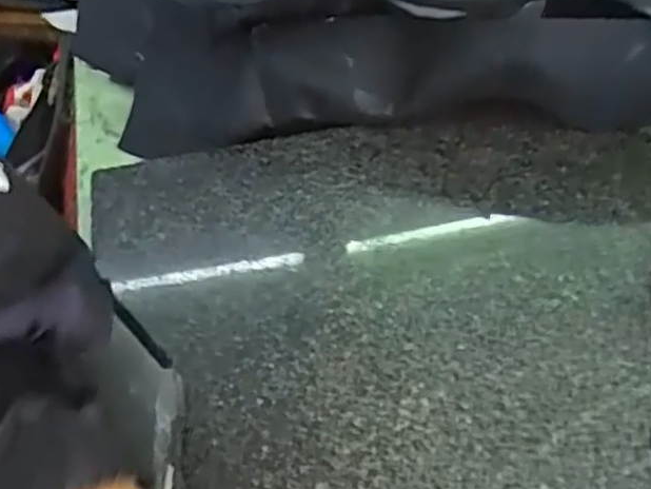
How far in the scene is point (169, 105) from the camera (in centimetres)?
46.1

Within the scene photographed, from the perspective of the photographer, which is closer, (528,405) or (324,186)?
(528,405)

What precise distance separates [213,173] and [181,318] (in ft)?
0.32

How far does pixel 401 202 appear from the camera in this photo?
375mm

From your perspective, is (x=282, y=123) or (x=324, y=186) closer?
(x=324, y=186)

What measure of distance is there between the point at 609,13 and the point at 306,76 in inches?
6.34

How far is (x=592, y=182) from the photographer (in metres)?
0.38

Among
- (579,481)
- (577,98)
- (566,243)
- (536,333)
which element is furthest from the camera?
(577,98)

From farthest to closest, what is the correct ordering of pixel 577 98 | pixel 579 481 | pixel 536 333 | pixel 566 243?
1. pixel 577 98
2. pixel 566 243
3. pixel 536 333
4. pixel 579 481

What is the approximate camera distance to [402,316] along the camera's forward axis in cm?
32.2

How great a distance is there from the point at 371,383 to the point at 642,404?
115 mm

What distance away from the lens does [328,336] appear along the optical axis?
1.042 feet

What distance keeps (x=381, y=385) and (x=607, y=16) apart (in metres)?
0.22

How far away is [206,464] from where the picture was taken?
0.28 meters

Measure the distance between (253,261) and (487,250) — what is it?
118 mm

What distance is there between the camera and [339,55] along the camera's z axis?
39.3 centimetres

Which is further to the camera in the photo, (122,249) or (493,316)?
(122,249)

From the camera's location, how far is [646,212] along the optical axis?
0.37 meters

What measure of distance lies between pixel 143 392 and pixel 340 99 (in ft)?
0.68

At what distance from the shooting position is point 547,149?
1.295 feet

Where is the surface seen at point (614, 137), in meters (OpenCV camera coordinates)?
(0.163, -0.060, 0.397)

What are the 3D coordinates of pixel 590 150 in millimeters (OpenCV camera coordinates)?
(149, -53, 394)

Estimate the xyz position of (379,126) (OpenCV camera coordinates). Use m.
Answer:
(0.032, -0.068, 0.407)
